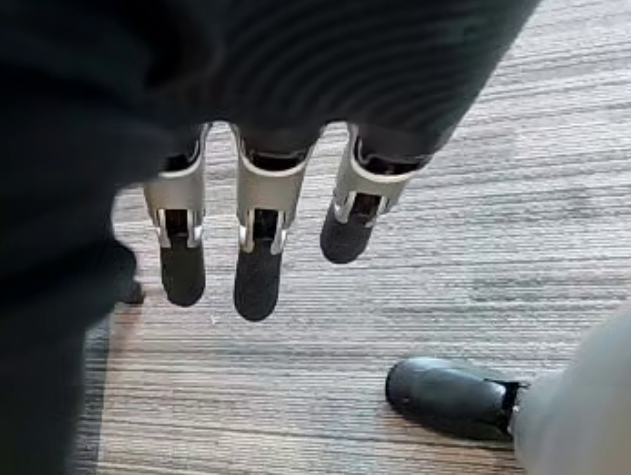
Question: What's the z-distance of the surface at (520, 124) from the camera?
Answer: Looks like 0.599 meters.

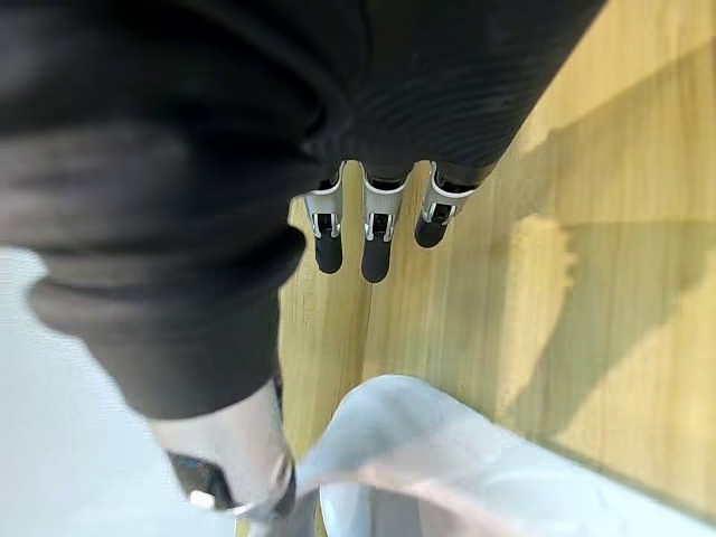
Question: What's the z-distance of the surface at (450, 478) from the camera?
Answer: Looks like 0.139 meters.

